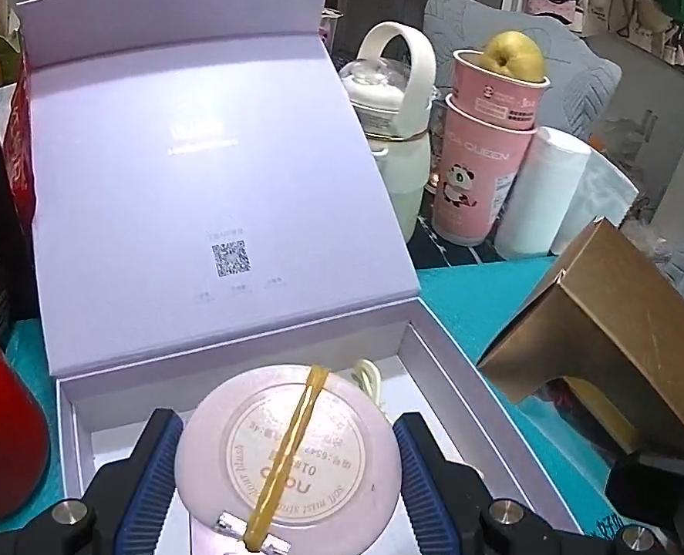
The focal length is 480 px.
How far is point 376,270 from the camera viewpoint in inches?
11.37

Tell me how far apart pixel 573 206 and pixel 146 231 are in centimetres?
39.0

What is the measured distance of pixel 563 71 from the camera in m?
0.569

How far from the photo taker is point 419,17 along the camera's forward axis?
7.915 ft

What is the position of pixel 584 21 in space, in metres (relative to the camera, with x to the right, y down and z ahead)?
(1.070, -1.085, 1.619)

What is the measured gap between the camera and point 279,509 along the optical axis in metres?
0.098

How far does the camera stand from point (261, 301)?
10.20 inches

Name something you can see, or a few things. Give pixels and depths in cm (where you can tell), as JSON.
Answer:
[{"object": "white kettle", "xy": [393, 116], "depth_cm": 32.9}, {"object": "open lilac gift box", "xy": [470, 385]}, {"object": "gold box", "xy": [640, 347], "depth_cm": 8.6}, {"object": "apple", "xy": [515, 56], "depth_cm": 33.4}, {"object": "round lilac compact", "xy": [297, 478], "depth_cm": 10.3}, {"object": "cream hair clip", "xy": [368, 374], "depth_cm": 29.1}]

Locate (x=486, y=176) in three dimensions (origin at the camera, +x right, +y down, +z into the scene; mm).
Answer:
(129, -89, 399)

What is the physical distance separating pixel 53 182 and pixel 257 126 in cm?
13.5

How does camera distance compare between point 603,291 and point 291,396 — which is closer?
point 603,291

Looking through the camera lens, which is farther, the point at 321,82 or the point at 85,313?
the point at 321,82

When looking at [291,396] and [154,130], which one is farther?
[154,130]

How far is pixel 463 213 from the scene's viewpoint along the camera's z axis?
433 mm

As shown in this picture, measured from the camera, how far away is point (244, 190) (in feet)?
0.909

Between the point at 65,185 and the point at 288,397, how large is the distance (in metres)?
0.214

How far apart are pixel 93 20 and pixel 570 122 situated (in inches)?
21.47

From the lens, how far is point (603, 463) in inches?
3.71
